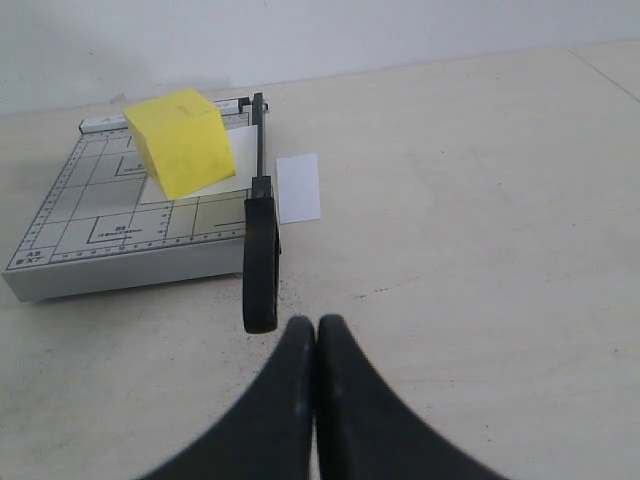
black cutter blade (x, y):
(260, 249)
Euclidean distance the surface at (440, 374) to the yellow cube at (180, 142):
10 inches.
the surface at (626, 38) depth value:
25 inches.
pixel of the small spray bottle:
No small spray bottle visible.
